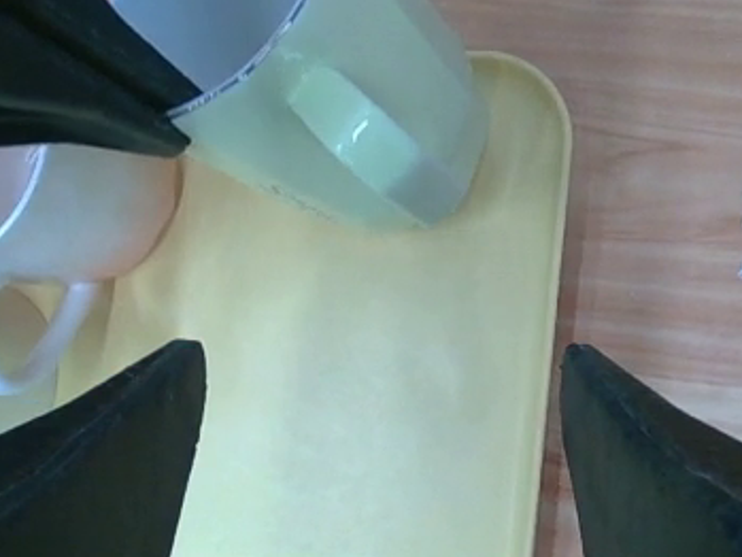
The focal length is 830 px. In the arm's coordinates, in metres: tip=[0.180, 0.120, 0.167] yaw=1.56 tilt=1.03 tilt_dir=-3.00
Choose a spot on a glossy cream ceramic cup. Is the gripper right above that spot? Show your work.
Glossy cream ceramic cup: pixel (343, 105)
Going straight down, the gripper lands at: (500, 374)
Offset right in the picture ≈ -0.020 m
Offset up in the picture ≈ 0.062 m
Picture right, in the arm's axes = (cos(yaw), sin(yaw)) = (cos(1.56), sin(1.56)) = (0.011, 1.000)
Picture up, in the arm's axes = (-sin(yaw), cos(yaw)) = (-1.000, 0.011)
Move = offset right × picture right + offset up × picture up = -0.020 × (0.011, 1.000) + 0.062 × (-1.000, 0.011) = (-0.062, -0.019) m
New position = tip + move = (0.180, 0.120) + (-0.062, -0.019) = (0.118, 0.101) m
Distance to move = √((-0.062)² + (-0.019)²) = 0.065 m
Lined up (within 0.02 m)? 0.065 ≥ 0.02, so no
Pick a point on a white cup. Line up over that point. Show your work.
White cup: pixel (69, 215)
Going straight down, the gripper lands at: (500, 374)
Offset right in the picture ≈ -0.143 m
Offset up in the picture ≈ 0.052 m
Picture right, in the arm's axes = (cos(yaw), sin(yaw)) = (cos(1.56), sin(1.56)) = (0.011, 1.000)
Picture up, in the arm's axes = (-sin(yaw), cos(yaw)) = (-1.000, 0.011)
Move = offset right × picture right + offset up × picture up = -0.143 × (0.011, 1.000) + 0.052 × (-1.000, 0.011) = (-0.054, -0.142) m
New position = tip + move = (0.180, 0.120) + (-0.054, -0.142) = (0.126, -0.022) m
Distance to move = √((-0.054)² + (-0.142)²) = 0.152 m
Lined up before moving (within 0.02 m)? 0.152 ≥ 0.02, so no
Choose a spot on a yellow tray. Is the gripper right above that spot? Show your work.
Yellow tray: pixel (358, 519)
Going straight down, the gripper lands at: (500, 374)
Offset right in the picture ≈ -0.053 m
Offset up in the picture ≈ -0.054 m
Picture right, in the arm's axes = (cos(yaw), sin(yaw)) = (cos(1.56), sin(1.56)) = (0.011, 1.000)
Picture up, in the arm's axes = (-sin(yaw), cos(yaw)) = (-1.000, 0.011)
Move = offset right × picture right + offset up × picture up = -0.053 × (0.011, 1.000) + (-0.054) × (-1.000, 0.011) = (0.053, -0.054) m
New position = tip + move = (0.180, 0.120) + (0.053, -0.054) = (0.233, 0.066) m
Distance to move = √(0.053² + (-0.054)²) = 0.076 m
Lined up (within 0.02 m)? 0.076 ≥ 0.02, so no
